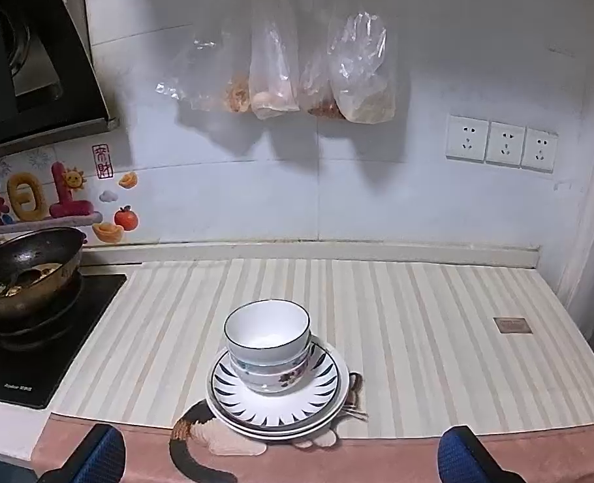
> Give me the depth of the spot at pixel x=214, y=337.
The camera is 26.4 inches from the spot at pixel x=214, y=337.
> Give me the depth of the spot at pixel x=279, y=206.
The camera is 33.6 inches from the spot at pixel x=279, y=206.
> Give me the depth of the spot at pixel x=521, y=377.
The camera is 22.4 inches from the spot at pixel x=521, y=377.
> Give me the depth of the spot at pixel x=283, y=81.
The camera is 24.8 inches from the spot at pixel x=283, y=81.
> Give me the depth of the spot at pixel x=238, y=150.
The camera is 31.3 inches from the spot at pixel x=238, y=150.
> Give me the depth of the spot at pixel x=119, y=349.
The camera is 25.1 inches from the spot at pixel x=119, y=349.
